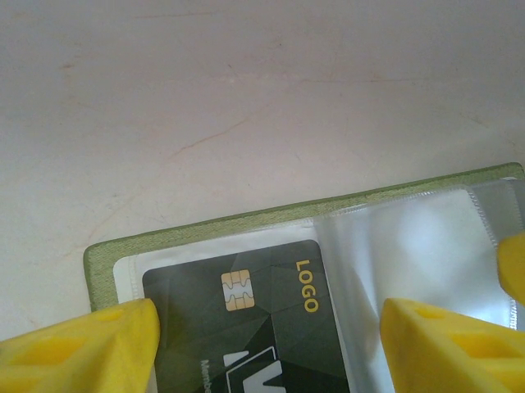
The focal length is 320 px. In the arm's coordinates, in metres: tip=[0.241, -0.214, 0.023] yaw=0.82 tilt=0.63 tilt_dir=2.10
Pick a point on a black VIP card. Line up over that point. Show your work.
Black VIP card: pixel (247, 317)
Spot straight below the gripper: (264, 311)
Error right in the image ≈ -0.006 m
Error up in the image ≈ -0.001 m
Image right, in the arm's axes = (cos(yaw), sin(yaw)) = (cos(0.82), sin(0.82)) = (0.682, 0.731)
Image up, in the arm's axes = (-sin(yaw), cos(yaw)) = (-0.731, 0.682)
Move = error right × image right + error up × image up = -0.006 × (0.682, 0.731) + (-0.001) × (-0.731, 0.682) = (-0.003, -0.005) m
Target = tip + move = (0.241, -0.214) + (-0.003, -0.005) = (0.238, -0.219) m
Length of the move = √((-0.003)² + (-0.005)²) = 0.006 m
Lined up to begin with (within 0.02 m)? 0.006 < 0.02, so yes
